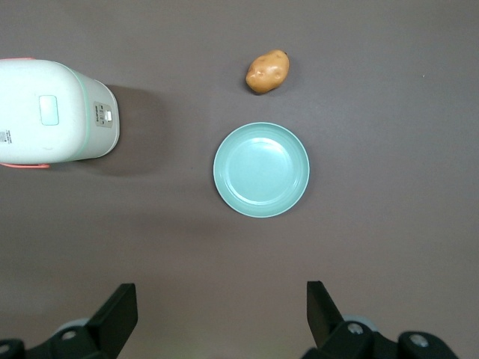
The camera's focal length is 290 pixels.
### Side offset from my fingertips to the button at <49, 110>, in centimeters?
28.7 cm left

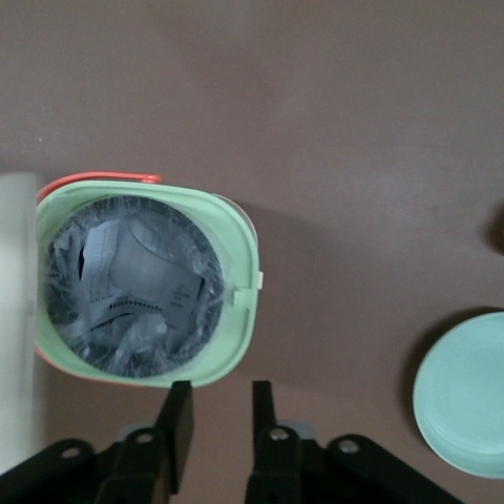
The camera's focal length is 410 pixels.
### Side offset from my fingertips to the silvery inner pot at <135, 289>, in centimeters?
7.6 cm left

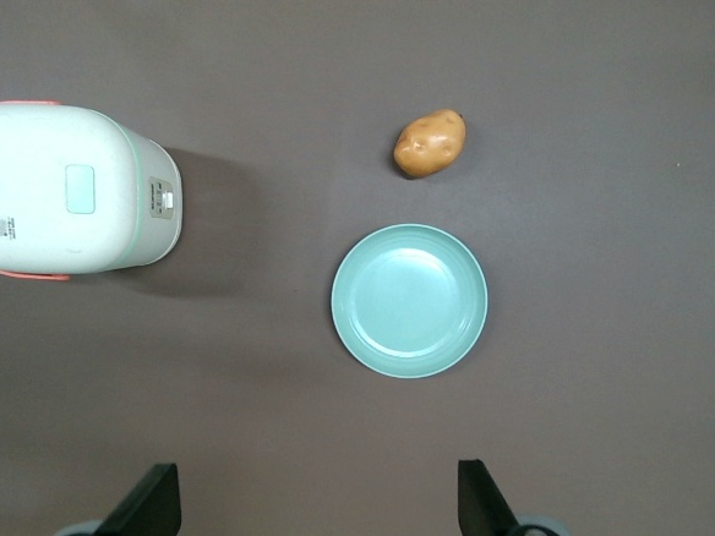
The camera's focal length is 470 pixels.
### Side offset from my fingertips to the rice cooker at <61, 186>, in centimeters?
26.4 cm left

